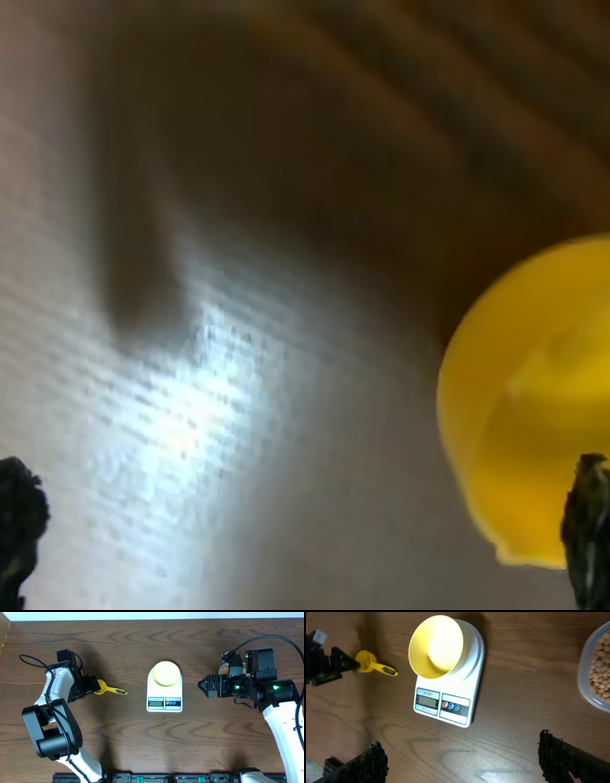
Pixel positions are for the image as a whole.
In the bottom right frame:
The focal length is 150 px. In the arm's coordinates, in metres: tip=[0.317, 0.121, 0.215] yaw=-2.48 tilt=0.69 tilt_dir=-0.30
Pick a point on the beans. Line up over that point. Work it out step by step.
Beans: pixel (602, 664)
Where the gripper would land: (507, 727)
Gap right in the image ≈ 0.125 m
Gap up in the image ≈ 0.088 m
Image right, in the arm's axes = (cos(yaw), sin(yaw)) = (cos(-2.48), sin(-2.48)) = (-0.789, -0.614)
Image up, in the arm's axes = (-sin(yaw), cos(yaw)) = (0.614, -0.789)
Move = gap right × image right + gap up × image up = 0.125 × (-0.789, -0.614) + 0.088 × (0.614, -0.789) = (-0.045, -0.146) m
Target = tip + move = (0.317, 0.121) + (-0.045, -0.146) = (0.272, -0.025) m
Length of the move = √((-0.045)² + (-0.146)²) = 0.153 m
Lined up already (within 0.02 m)? 0.153 ≥ 0.02, so no
